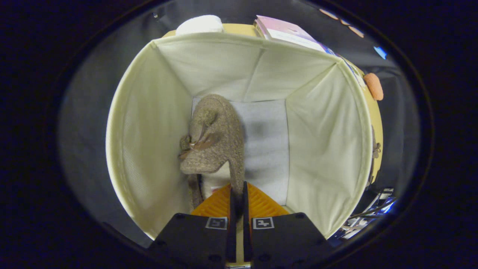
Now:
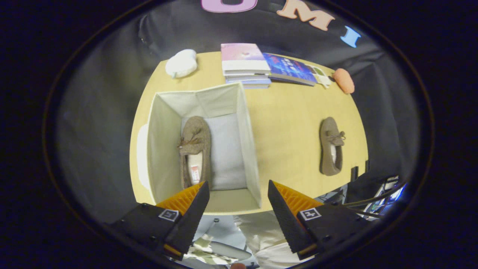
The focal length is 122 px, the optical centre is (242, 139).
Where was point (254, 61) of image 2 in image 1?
[305, 39]
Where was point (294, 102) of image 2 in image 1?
hidden
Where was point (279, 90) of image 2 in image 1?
hidden
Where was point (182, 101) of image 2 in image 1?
[212, 63]
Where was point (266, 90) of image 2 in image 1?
hidden
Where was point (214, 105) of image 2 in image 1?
[268, 83]
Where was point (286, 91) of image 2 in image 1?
hidden
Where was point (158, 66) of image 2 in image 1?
[167, 34]
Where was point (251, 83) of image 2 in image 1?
hidden
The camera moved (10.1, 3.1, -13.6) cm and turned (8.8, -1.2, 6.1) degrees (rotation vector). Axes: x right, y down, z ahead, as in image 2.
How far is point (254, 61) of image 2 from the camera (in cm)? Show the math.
Same point in image 1: (305, 39)
Lens distortion: too large to triangulate
Depth ~ 35.3 cm
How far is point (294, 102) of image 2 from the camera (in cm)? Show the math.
Same point in image 1: hidden, so can't triangulate
Depth ~ 43.0 cm
